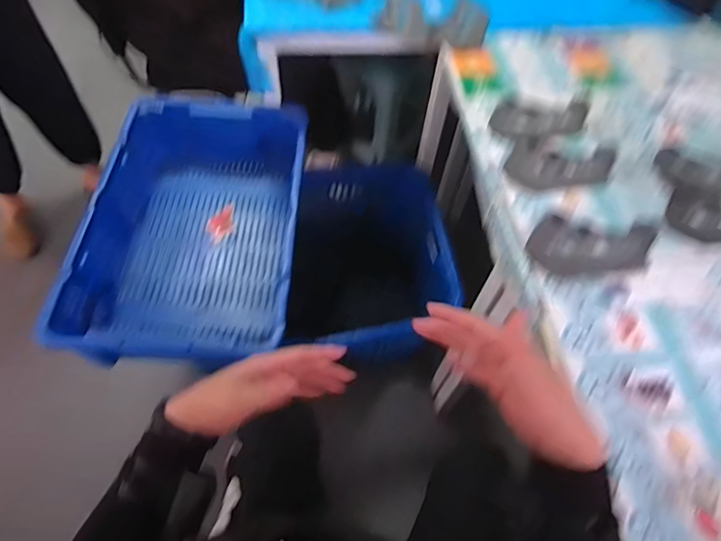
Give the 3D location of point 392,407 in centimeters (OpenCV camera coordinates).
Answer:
(9.2, 38.7, 130.6)

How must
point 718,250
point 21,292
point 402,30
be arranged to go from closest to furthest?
point 718,250 < point 402,30 < point 21,292

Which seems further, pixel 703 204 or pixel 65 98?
pixel 65 98

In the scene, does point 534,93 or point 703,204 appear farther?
point 534,93

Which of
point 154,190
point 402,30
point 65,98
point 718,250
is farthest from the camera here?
point 65,98

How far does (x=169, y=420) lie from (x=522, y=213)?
1.965 ft

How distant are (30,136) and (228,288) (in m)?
0.861

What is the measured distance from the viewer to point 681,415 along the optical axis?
0.594 m

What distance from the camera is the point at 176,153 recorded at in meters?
1.201

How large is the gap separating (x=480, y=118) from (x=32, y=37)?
1.201m

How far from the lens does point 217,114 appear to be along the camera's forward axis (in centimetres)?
118.7

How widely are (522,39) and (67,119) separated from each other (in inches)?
52.21

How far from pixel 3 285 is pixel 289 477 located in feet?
4.740

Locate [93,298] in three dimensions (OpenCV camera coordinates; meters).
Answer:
(-0.567, 0.059, 0.981)

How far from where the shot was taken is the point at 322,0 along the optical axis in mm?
1079

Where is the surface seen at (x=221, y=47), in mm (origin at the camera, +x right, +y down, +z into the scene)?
(-427, -687, 1424)

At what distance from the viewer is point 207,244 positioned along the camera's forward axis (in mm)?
1147

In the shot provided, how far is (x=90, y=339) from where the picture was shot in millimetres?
860

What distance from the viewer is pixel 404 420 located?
130.5cm

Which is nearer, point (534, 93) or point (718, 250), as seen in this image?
point (718, 250)

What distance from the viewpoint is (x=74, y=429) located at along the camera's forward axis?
1.758m

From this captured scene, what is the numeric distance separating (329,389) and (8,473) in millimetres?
1779

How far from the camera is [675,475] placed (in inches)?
21.85
